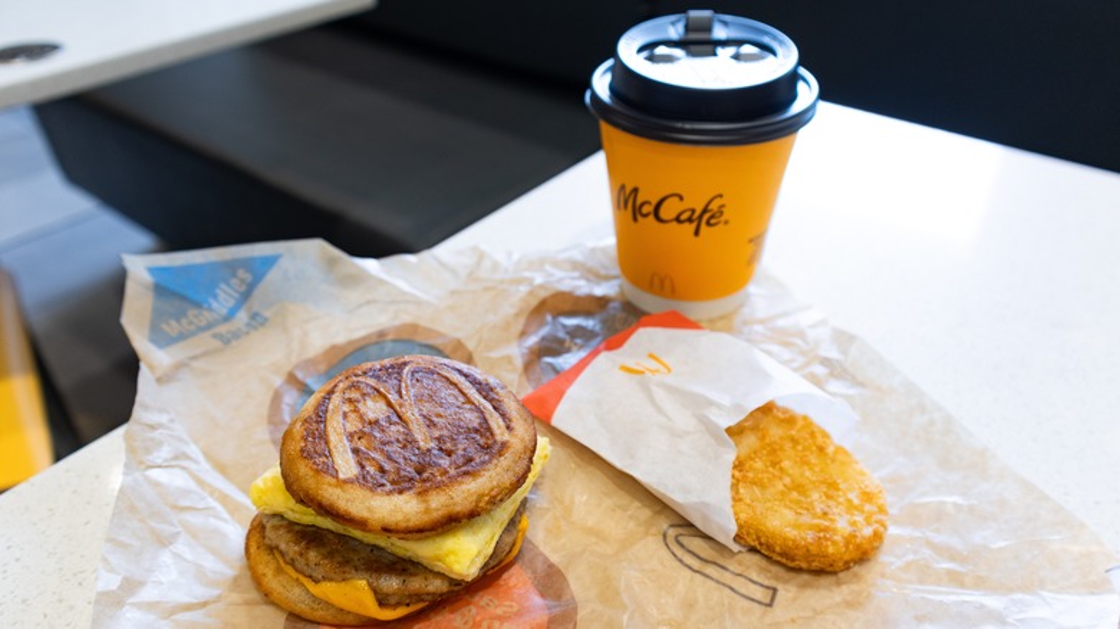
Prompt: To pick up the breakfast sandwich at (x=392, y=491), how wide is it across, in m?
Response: Looks like 0.11 m.

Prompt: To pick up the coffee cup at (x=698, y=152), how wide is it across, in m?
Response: Looks like 0.08 m.

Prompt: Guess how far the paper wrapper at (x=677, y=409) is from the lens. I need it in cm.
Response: Looks like 42 cm.

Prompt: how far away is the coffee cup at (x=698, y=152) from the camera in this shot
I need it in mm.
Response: 420 mm from the camera.

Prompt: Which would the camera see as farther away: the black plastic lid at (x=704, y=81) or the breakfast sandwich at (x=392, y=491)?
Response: That would be the black plastic lid.

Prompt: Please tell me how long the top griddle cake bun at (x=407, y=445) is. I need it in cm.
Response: Roughly 9 cm.

